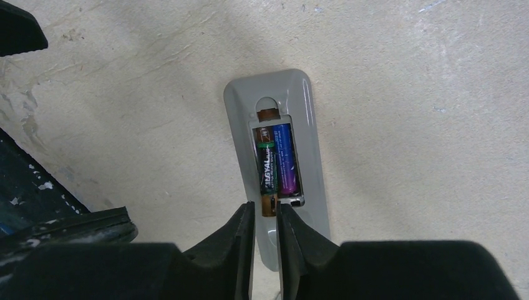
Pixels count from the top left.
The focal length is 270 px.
The forward distance from the fingertips along the gripper's axis to the purple cylindrical battery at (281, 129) is 0.03 m.
